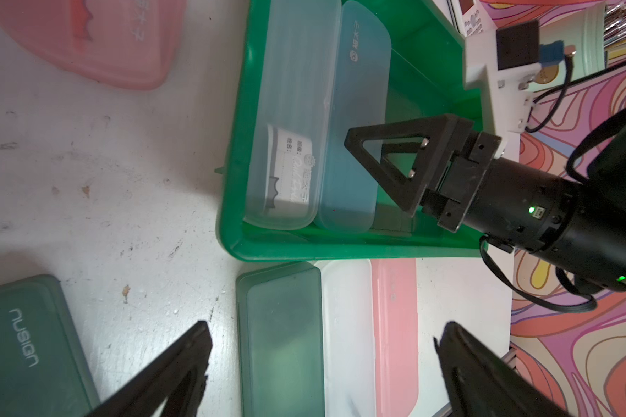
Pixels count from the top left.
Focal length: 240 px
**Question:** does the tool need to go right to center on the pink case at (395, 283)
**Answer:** yes

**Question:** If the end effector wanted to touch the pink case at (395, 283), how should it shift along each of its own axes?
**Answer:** right: 3.4 in, down: 5.0 in, forward: 6.1 in

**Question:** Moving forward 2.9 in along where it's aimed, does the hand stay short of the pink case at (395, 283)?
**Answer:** yes

